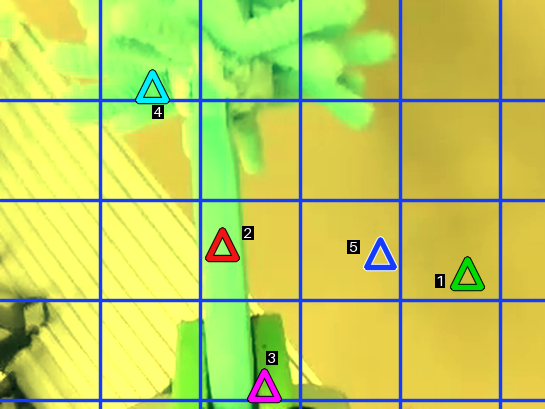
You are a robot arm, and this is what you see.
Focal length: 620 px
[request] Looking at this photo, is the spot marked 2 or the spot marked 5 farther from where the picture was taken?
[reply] spot marked 5
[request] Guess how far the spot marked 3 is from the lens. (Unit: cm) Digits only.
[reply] 11.9
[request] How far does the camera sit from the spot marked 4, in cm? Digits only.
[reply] 12.6
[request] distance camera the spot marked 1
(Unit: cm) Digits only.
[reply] 37.6
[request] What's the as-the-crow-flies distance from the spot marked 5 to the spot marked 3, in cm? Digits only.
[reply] 28.7
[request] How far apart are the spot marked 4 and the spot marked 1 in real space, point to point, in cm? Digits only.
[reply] 30.0
